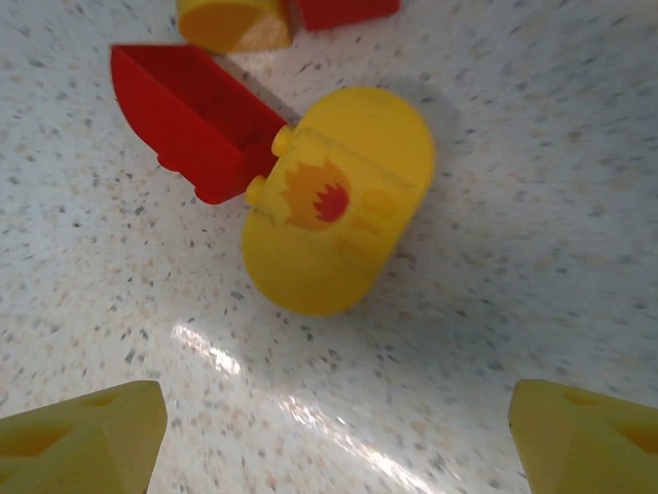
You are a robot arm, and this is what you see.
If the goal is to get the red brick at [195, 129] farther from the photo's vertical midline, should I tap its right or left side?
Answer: right
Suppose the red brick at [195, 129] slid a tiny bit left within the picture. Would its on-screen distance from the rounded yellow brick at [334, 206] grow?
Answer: yes
